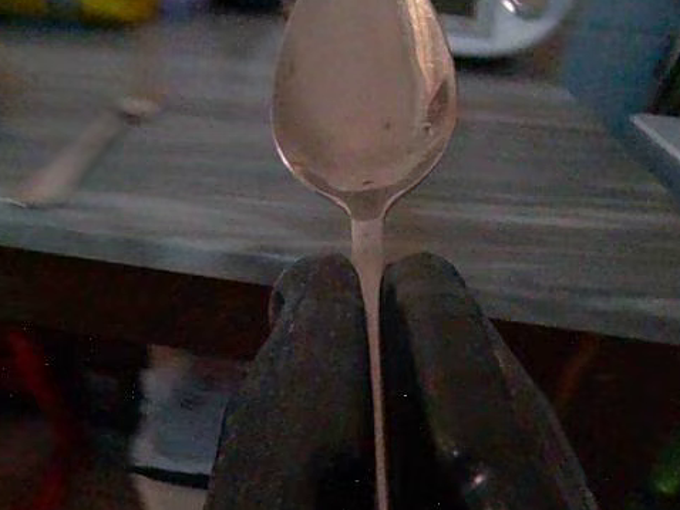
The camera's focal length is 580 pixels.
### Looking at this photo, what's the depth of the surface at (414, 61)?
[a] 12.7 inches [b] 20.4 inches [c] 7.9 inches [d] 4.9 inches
[d] 4.9 inches

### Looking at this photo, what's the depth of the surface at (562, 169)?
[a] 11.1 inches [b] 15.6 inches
[b] 15.6 inches

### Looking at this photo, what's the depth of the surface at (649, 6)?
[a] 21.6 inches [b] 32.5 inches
[b] 32.5 inches

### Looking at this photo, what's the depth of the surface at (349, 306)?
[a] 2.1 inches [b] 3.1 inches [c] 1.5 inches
[b] 3.1 inches

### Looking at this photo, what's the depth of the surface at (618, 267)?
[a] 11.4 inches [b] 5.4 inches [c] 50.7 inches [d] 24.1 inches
[a] 11.4 inches

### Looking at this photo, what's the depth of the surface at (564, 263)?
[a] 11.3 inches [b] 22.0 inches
[a] 11.3 inches

